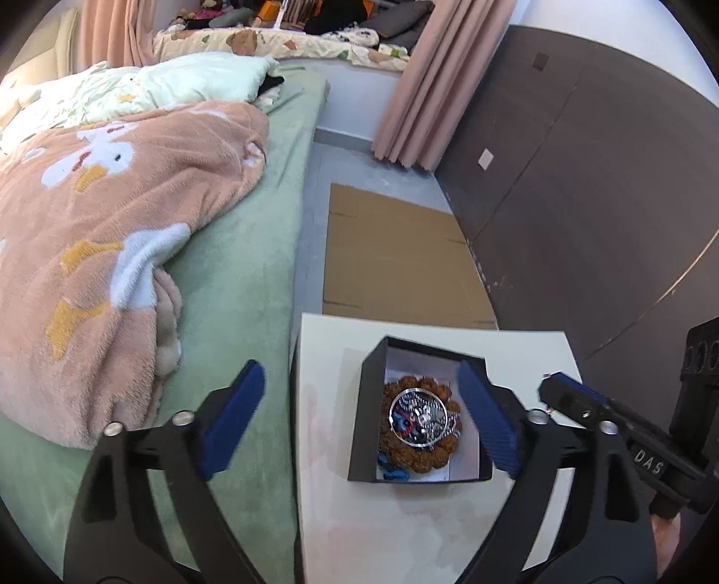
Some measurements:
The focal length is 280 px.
camera-to-green sheet at pixel <238, 279> distance - 0.28 meters
the dark wall panel at pixel <584, 202> camera range - 0.65 meters
distance camera to the black open box at pixel <366, 404> - 0.21 meters
camera range to pixel <461, 415> - 0.23 meters
camera range to the pale small table at pixel <324, 517> - 0.16 meters
straight-line distance the green sheet at pixel <238, 279> to the dark wall panel at pixel <584, 202> - 0.98 meters
